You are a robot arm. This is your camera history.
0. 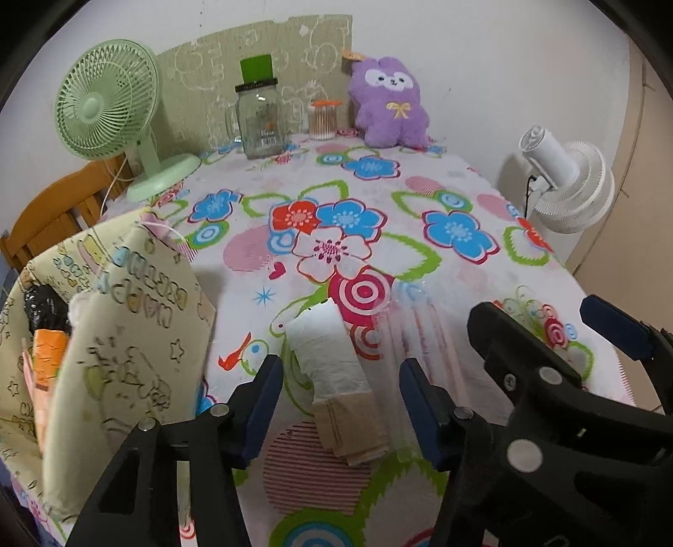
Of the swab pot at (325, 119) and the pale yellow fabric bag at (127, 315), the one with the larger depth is the swab pot.
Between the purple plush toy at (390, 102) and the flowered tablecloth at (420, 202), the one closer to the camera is the flowered tablecloth.
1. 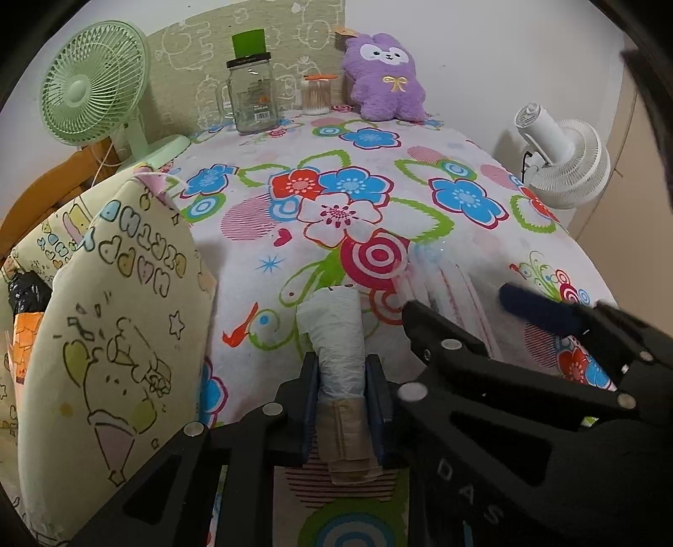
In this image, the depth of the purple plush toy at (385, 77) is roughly 32 cm.
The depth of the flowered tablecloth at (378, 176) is 24 cm.
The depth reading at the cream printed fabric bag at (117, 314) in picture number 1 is 6 cm.
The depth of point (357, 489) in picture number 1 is 9 cm.
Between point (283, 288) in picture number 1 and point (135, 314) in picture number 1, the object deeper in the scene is point (283, 288) in picture number 1.
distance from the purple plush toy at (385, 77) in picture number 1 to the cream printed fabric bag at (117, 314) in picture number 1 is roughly 47 cm
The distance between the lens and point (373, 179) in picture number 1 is 24 cm.
